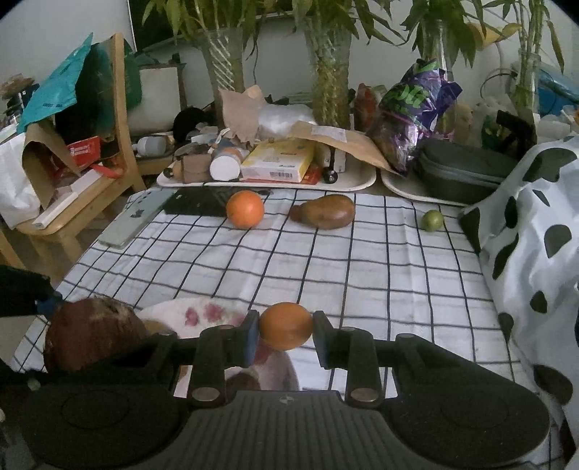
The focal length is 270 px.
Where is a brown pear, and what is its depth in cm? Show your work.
Pixel: (325, 212)
Endpoints: (290, 219), (355, 208)
Size in the image = √((355 − 290)² + (219 − 208)²) = 66 px
Real size ≈ 9.1 cm
Distance = focal length × real size ÷ size in the image = 270 × 9.1 ÷ 66 = 37.2 cm
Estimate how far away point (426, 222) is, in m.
0.332
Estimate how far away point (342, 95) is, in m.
0.457
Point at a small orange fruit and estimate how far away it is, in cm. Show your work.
Pixel: (286, 325)
Endpoints: (286, 302), (286, 350)
Size in the image = 350 − 302 = 48 px
Real size ≈ 2.6 cm
Distance = focal length × real size ÷ size in the image = 270 × 2.6 ÷ 48 = 14.6 cm
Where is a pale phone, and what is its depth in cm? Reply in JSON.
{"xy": [137, 217], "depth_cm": 41.8}
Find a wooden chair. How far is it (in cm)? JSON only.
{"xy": [123, 120], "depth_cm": 70.8}
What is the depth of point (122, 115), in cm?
69.4
